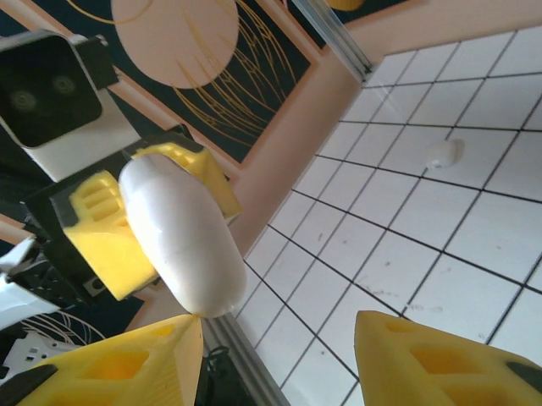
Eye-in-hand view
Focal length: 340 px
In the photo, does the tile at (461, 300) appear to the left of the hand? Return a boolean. false
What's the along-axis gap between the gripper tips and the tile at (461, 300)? 233 millimetres
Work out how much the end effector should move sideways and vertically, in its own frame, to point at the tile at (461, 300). right: 222 millimetres / down: 201 millimetres
